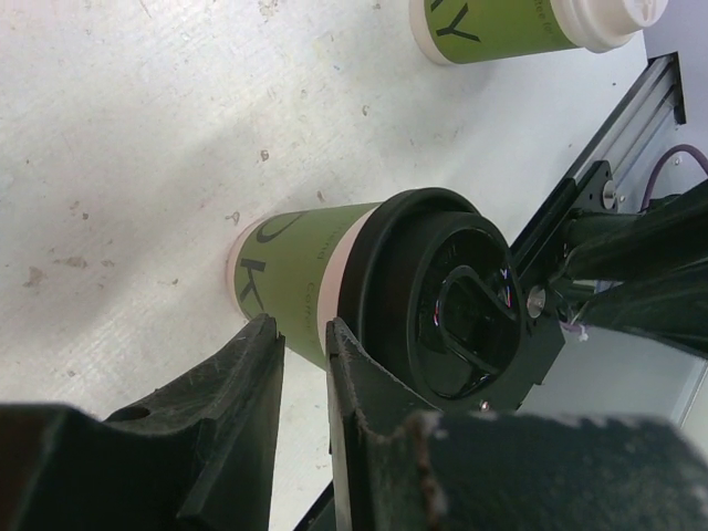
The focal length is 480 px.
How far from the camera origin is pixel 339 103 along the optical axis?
28.2 centimetres

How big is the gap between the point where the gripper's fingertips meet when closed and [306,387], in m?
0.154

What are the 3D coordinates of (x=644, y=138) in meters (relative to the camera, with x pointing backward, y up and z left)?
(-0.582, 0.147, -0.337)

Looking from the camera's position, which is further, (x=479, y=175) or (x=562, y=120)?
(x=562, y=120)

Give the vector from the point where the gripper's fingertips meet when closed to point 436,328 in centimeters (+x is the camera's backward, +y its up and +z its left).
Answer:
(-1.2, -0.2, -4.4)

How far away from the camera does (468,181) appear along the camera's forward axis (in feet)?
1.222

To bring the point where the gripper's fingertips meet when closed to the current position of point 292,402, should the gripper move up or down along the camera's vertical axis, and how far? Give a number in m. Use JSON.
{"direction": "down", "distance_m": 0.063}

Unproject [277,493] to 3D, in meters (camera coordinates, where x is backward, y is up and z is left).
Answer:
(-0.285, -0.139, 0.047)

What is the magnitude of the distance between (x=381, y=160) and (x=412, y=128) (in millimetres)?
36

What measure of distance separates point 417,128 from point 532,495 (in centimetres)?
31.8

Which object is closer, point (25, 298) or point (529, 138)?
point (25, 298)

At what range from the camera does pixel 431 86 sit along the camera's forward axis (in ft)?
1.092

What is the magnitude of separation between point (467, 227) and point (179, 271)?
5.48 inches

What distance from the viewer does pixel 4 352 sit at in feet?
0.599

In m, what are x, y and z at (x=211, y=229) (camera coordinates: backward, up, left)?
(-0.238, 0.018, 0.072)

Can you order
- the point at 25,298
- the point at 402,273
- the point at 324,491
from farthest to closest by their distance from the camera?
the point at 324,491 > the point at 25,298 > the point at 402,273

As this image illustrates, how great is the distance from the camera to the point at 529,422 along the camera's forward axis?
0.034 metres

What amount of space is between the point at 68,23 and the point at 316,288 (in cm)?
14.9

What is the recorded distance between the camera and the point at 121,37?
19.9 centimetres

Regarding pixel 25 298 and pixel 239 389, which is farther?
pixel 25 298

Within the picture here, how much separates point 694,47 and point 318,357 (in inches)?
25.29

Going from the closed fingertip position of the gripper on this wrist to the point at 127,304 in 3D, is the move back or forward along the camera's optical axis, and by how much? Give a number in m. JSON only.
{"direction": "forward", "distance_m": 0.065}

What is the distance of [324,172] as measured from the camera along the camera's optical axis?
0.280 m

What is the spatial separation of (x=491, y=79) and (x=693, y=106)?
40.7cm

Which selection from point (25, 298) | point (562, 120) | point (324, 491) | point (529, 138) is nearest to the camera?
point (25, 298)

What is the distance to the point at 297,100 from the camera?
0.263m

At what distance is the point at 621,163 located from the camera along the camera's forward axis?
54.7 cm
